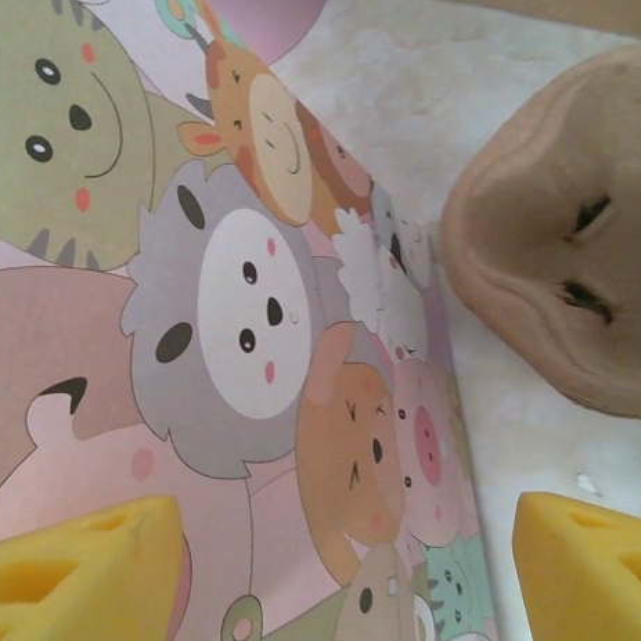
How much more forward travel do the fingers need to be level with the cardboard carrier near (622,281)?
(A) 11.1 cm (B) 6.7 cm
(A) 11.1 cm
Is the cardboard carrier near (622,281) located on the left relative to the gripper in this image?
(A) No (B) Yes
(A) No
